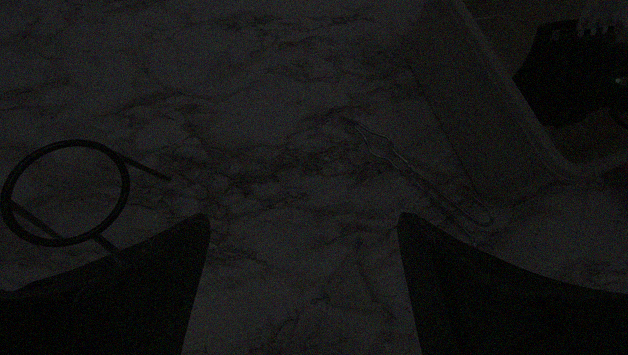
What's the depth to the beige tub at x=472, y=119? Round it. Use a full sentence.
In camera coordinates, the beige tub at x=472, y=119 has a depth of 39 centimetres.

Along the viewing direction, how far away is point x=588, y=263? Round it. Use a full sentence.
The estimated depth of point x=588, y=263 from the camera is 43 centimetres.

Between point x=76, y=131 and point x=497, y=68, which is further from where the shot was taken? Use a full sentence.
As for point x=497, y=68 and point x=76, y=131, the farther away is point x=76, y=131.

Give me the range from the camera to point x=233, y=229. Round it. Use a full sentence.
The camera's distance to point x=233, y=229 comes out to 38 centimetres.

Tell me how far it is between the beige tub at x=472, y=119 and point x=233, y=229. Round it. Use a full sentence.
A straight line from the beige tub at x=472, y=119 to point x=233, y=229 would be 30 centimetres long.

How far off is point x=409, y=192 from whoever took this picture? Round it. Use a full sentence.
In camera coordinates, point x=409, y=192 has a depth of 42 centimetres.

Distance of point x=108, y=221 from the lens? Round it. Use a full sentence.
Point x=108, y=221 appears at a camera distance of 24 centimetres.

